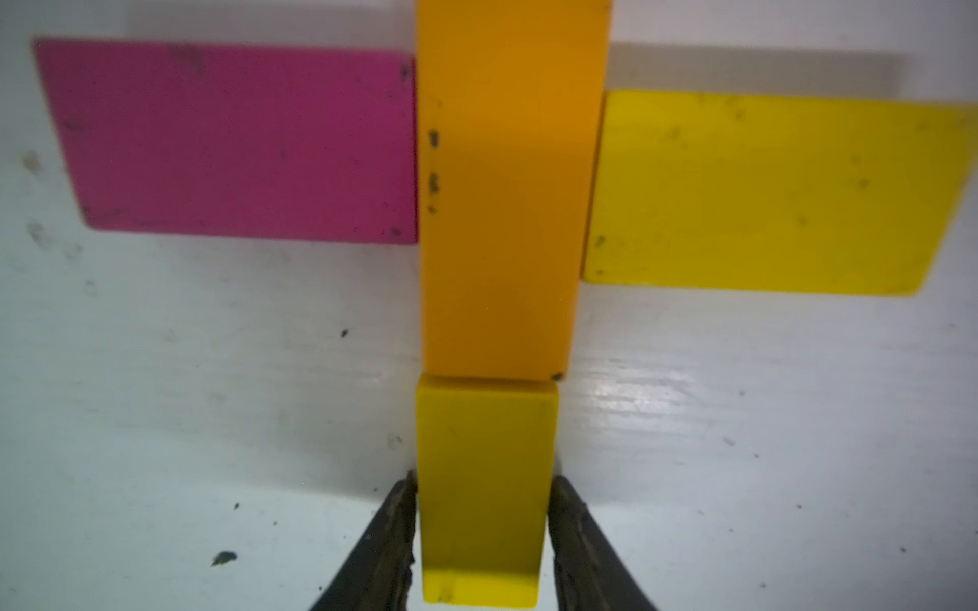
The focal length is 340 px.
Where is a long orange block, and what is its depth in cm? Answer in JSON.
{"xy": [511, 58], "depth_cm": 5.2}
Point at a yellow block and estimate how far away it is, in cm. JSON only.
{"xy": [752, 192], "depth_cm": 5.8}
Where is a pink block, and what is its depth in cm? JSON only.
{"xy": [215, 138], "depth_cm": 5.7}
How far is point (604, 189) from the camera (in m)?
0.058
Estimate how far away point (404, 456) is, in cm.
9.4
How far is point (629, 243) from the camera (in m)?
0.060
